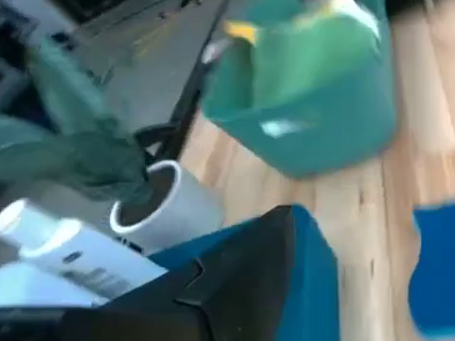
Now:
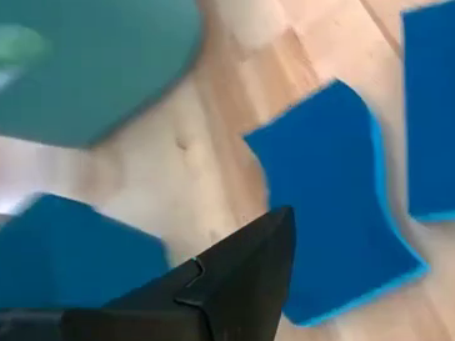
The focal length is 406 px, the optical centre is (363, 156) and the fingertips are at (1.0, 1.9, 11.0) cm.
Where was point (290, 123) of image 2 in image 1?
[446, 214]
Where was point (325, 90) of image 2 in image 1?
out of view
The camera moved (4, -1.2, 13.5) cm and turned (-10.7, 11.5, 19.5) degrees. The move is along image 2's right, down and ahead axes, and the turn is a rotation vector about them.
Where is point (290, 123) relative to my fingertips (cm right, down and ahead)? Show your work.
Match in image 1: (446, 214)
Lens distortion: small
Corrected for the turn = (446, 214) rotated by (10.7, -11.5, -19.5) degrees = (366, 122)
Disparity in x = 366 - 290 = 76 px
Pixels from centre = 366 - 363 = 3 px
Depth = (focal length · move right - pixels from centre · move ahead) / disparity = (406 · 4 - 3 · 13.5) / 76 = (1624 - 40.5) / 76 = 1583.5 / 76 = 20.8 cm
Right of the camera = (x - centre x) · depth / focal length = (290 - 363) · 20.8 / 406 = -3.7 cm
Down from the camera = (y - centre y) · depth / focal length = (123 - 156) · 20.8 / 406 = -1.7 cm
Offset = (right, down, depth) - fingertips = (-3.7, -1.7, 20.8) - (1.0, 1.9, 11.0) = (-4.7, -3.6, 9.8) cm
Between the fingers? no
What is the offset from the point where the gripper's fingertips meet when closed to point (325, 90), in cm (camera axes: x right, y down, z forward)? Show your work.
Match in image 1: out of view, so can't triangulate
Depth by eye ≈ 21.1 cm
Right of the camera = (x - centre x) · depth / focal length = (325 - 363) · 21.1 / 406 = -2.0 cm
Down from the camera = (y - centre y) · depth / focal length = (90 - 156) · 21.1 / 406 = -3.4 cm
Offset = (right, down, depth) - fingertips = (-2.0, -3.4, 21.1) - (1.0, 1.9, 11.0) = (-3.0, -5.3, 10.1) cm
Between the fingers? no
